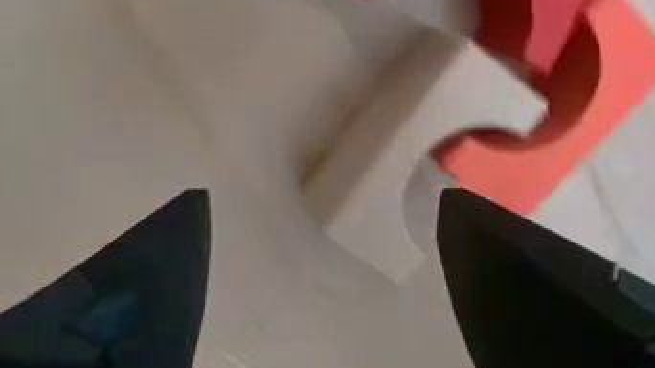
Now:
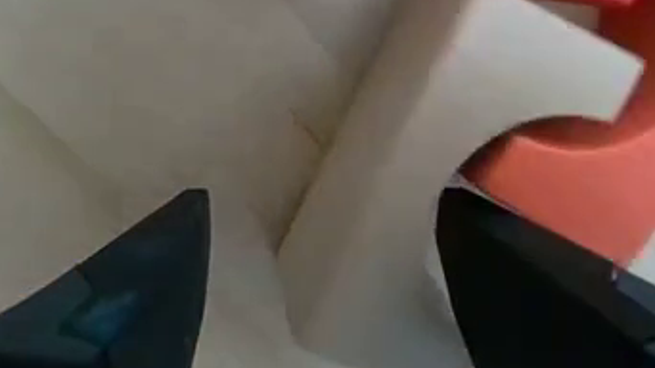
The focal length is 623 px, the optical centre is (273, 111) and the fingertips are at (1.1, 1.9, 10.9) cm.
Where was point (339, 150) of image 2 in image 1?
[358, 126]
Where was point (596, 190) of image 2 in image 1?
[511, 176]
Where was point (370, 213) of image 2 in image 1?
[371, 176]
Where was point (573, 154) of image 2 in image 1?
[500, 153]
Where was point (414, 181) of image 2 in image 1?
[403, 155]
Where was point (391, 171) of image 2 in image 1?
[391, 149]
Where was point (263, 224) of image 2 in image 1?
[294, 167]
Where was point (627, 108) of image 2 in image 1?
[534, 131]
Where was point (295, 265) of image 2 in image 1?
[316, 197]
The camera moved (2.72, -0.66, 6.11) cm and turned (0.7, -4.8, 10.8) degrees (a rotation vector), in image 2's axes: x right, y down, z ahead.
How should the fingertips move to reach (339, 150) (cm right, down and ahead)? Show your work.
In image 1: (358, 126)
Lens distortion: small
With the camera's turn undone = (358, 126) rotated by (-0.7, 4.8, -10.8) degrees = (414, 112)
Shift in x = 414 - 339 = 75 px
Pixels from centre = 414 - 273 = 141 px
Depth = (focal length × move right - pixels from centre × move ahead) / shift = (623 × 2.72 - 141 × 6.11) / 75 = (1694.56 - 861.51) / 75 = 833.05 / 75 = 11.1 cm
Right of the camera = (x - centre x) × depth / focal length = (339 - 273) × 11.1 / 623 = 1.2 cm
Down from the camera = (y - centre y) × depth / focal length = (150 - 111) × 11.1 / 623 = 0.7 cm
Offset = (right, down, depth) - fingertips = (1.2, 0.7, 11.1) - (1.1, 1.9, 10.9) = (0.1, -1.2, 0.2) cm
Between the fingers? maybe
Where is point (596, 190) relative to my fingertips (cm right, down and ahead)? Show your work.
In image 1: (511, 176)
Lens distortion: small
With the camera's turn undone = (511, 176) rotated by (-0.7, 4.8, -10.8) degrees = (582, 134)
Shift in y = 134 - 190 = -56 px
Pixels from centre = 134 - 111 = 23 px
Depth = (focal length × move down - pixels from centre × move ahead) / shift = (623 × (-0.66) - 23 × 6.11) / (-56) = (-411.18 - 140.53) / (-56) = -551.71 / (-56) = 9.9 cm
Right of the camera = (x - centre x) × depth / focal length = (596 - 273) × 9.9 / 623 = 5.1 cm
Down from the camera = (y - centre y) × depth / focal length = (190 - 111) × 9.9 / 623 = 1.3 cm
Offset = (right, down, depth) - fingertips = (5.1, 1.3, 9.9) - (1.1, 1.9, 10.9) = (4.0, -0.6, -1.0) cm
Between the fingers? maybe
